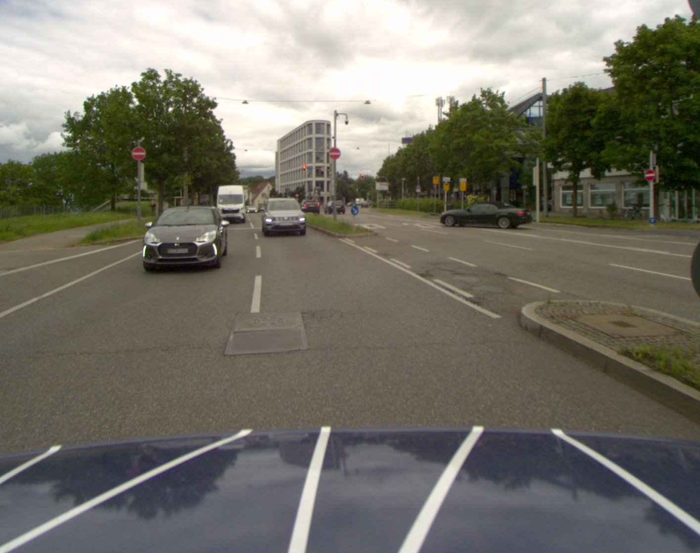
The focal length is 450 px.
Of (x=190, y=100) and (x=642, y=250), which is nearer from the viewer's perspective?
(x=642, y=250)

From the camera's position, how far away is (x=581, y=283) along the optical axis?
954 centimetres

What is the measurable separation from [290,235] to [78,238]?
357 inches

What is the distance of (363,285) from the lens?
376 inches

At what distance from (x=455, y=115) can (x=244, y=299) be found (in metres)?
55.5

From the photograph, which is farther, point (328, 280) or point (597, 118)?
point (597, 118)

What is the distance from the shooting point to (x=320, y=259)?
12.3 metres

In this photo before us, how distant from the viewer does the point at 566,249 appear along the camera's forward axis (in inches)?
651

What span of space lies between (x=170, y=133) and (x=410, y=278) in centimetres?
2062

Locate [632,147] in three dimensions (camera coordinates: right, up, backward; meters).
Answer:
(18.85, 8.74, -30.12)

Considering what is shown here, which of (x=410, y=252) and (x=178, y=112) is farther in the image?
(x=178, y=112)

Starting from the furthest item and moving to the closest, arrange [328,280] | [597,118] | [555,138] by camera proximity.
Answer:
[555,138], [597,118], [328,280]

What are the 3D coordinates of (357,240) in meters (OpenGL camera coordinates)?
(0.26, 1.49, -17.76)

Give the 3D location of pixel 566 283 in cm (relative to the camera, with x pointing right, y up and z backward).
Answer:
(448, -7, -977)

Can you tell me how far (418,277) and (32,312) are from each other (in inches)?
288

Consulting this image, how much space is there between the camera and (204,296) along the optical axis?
26.5 feet

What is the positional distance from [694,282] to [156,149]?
944 inches

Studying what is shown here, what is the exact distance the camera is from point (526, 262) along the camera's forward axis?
12.7 meters

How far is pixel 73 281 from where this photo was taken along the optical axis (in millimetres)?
9566

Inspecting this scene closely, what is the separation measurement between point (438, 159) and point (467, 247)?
44392mm

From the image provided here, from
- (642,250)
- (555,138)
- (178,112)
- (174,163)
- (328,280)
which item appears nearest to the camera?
(328,280)

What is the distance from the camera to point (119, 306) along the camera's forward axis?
288 inches

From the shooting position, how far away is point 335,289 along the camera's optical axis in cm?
912
